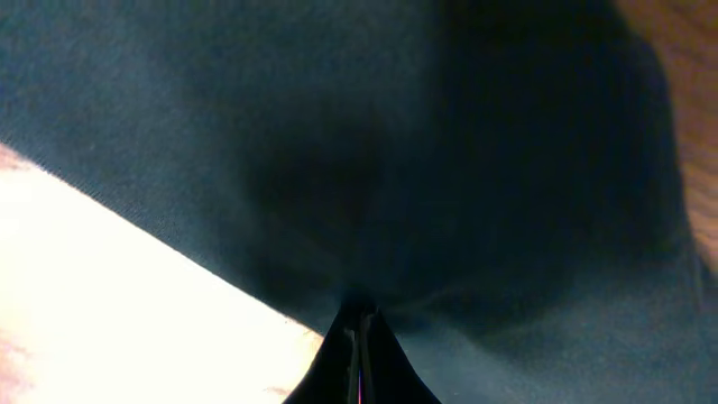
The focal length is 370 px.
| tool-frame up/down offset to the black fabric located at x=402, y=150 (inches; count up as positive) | 1.8 |
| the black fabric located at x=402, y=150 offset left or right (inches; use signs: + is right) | 0.4 |
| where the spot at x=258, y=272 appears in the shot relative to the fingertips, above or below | above |
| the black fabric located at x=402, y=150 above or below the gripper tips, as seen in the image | above |
